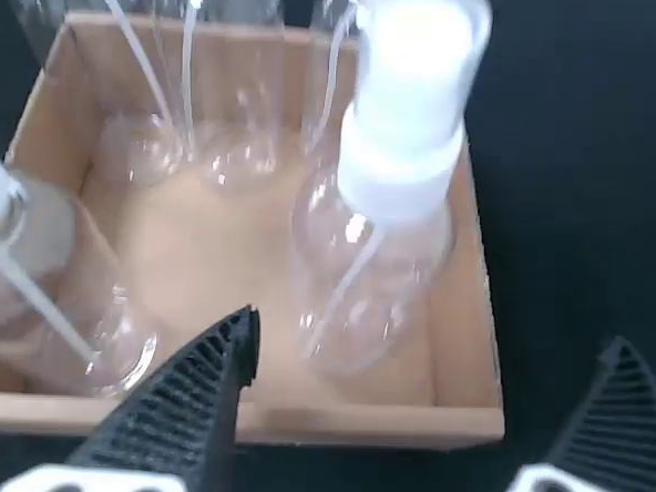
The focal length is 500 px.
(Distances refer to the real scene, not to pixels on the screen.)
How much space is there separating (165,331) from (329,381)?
0.210 feet

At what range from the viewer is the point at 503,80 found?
257 millimetres

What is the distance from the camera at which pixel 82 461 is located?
80 millimetres

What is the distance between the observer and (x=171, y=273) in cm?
19.7

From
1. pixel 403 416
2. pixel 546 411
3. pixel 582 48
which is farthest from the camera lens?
pixel 582 48

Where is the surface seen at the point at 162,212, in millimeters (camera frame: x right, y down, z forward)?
(-69, -14, 208)

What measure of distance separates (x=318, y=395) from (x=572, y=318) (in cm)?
10.7

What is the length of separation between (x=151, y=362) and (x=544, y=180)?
18.5 centimetres

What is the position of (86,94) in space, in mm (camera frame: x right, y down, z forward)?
(-89, -56, 185)

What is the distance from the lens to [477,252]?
6.55 inches

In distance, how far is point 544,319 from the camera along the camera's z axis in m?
0.204

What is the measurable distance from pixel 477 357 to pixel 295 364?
0.216 ft

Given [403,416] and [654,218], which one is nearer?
[403,416]

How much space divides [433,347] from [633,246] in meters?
0.103

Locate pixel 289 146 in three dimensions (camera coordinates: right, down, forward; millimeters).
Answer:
(-17, -45, 227)

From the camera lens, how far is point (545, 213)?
0.225 metres

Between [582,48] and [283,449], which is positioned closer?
[283,449]

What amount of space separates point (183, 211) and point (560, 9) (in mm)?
235

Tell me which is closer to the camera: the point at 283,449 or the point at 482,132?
the point at 283,449

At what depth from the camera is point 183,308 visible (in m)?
0.192

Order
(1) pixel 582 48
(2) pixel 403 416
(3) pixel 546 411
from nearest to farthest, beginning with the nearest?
(2) pixel 403 416 → (3) pixel 546 411 → (1) pixel 582 48

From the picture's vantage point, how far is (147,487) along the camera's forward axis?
2.93 inches

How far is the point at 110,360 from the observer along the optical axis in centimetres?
16.3
